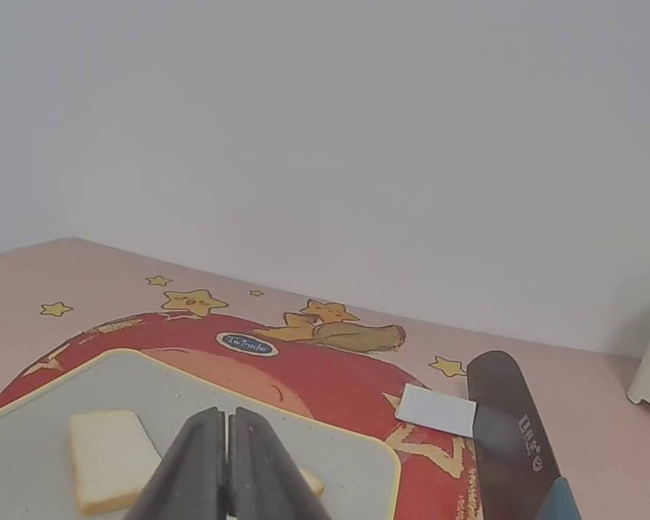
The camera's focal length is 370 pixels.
Prompt: What's the distance between pixel <234, 180> and pixel <491, 120>, in millimetres? Tell me briefly.
Response: Close to 365 mm.

Prompt: Compute the depth of pixel <373, 344> in camera coordinates. Measure in millimetres. Tell me briefly.
Response: About 434 mm.

Prompt: camera to pixel <491, 120> distance pls
Measure in millimetres. Tell me briefly.
Response: 444 mm, roughly.

Prompt: In terms of distance from the camera, does pixel <459, 134> exceed pixel <82, 406>? Yes or no?
Response: Yes

Prompt: Can you tell how far pixel <138, 410> is from the camera, in millimetres? Tell me briefly.
Response: Looks like 246 mm.

Prompt: Which is the more distant of pixel <234, 180> and pixel <489, 352>? Answer in a sentence.
Response: Pixel <234, 180> sits farther back.

Prompt: dist pixel <373, 344> to pixel <489, 352>, in millimetres? Tell me briefly.
Response: Looks like 150 mm.

